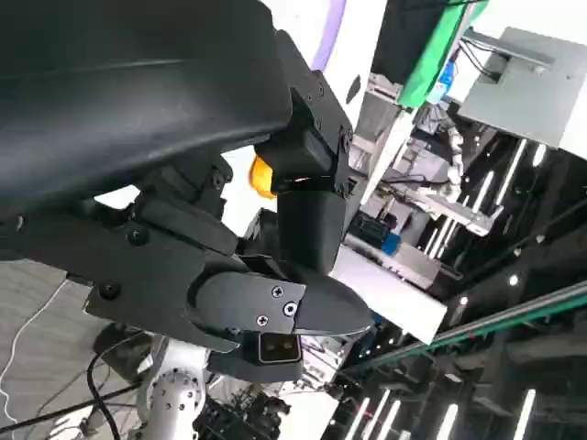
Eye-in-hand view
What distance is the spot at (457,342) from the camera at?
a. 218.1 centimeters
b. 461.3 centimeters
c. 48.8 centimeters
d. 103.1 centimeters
b
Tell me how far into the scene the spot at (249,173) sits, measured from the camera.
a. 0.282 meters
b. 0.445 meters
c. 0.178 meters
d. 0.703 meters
b
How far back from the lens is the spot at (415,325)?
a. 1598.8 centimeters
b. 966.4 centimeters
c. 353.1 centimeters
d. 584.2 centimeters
c
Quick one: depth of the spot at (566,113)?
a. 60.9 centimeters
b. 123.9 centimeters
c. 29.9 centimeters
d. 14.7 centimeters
b
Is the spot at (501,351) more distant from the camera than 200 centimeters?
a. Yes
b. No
a
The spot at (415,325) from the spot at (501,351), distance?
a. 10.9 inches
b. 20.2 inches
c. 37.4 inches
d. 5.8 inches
c
